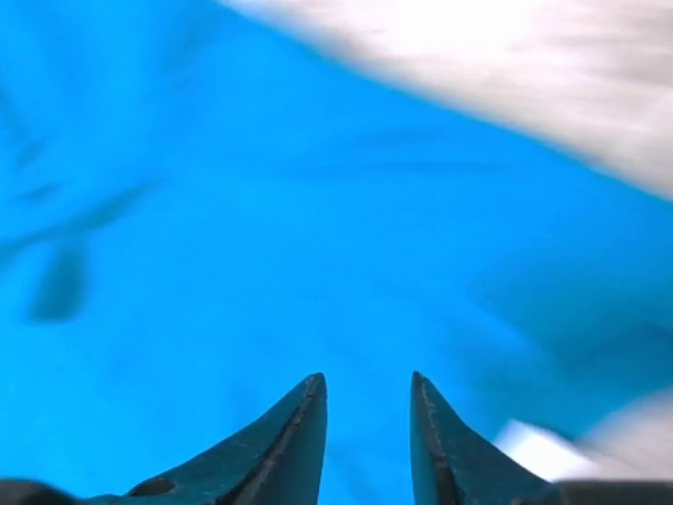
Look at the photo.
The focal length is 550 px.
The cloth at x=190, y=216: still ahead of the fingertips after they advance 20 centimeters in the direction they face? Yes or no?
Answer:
no
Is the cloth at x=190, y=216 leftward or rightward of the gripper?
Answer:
left
